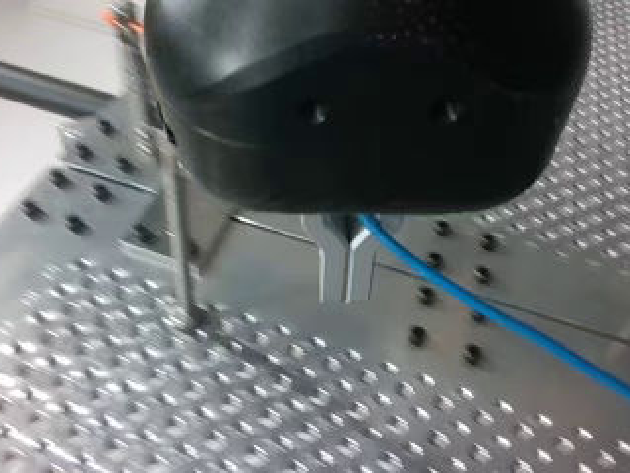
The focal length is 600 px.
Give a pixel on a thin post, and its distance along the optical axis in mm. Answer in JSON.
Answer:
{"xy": [180, 245], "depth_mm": 282}

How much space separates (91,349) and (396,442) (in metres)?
0.161

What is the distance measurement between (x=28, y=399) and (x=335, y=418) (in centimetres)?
14.9

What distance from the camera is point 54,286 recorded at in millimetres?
330

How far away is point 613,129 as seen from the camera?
500 millimetres

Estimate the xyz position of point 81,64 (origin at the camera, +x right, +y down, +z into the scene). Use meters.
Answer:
(-0.649, -0.479, 1.665)

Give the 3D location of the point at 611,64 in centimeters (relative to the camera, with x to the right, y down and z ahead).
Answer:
(27.8, -16.1, 57.6)

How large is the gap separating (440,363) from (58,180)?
10.26 inches

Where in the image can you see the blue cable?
(514, 330)

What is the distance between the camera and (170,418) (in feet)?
0.937

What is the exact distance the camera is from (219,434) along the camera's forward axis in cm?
28.3

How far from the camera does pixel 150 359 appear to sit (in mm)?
306

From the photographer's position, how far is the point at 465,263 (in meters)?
0.378

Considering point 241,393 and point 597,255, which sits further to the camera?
point 597,255

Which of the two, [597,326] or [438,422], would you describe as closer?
[438,422]

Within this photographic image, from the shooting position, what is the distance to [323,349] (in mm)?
322

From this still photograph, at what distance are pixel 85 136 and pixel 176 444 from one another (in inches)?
9.35

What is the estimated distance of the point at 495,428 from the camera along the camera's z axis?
0.990ft

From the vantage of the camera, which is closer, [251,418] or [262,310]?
[251,418]
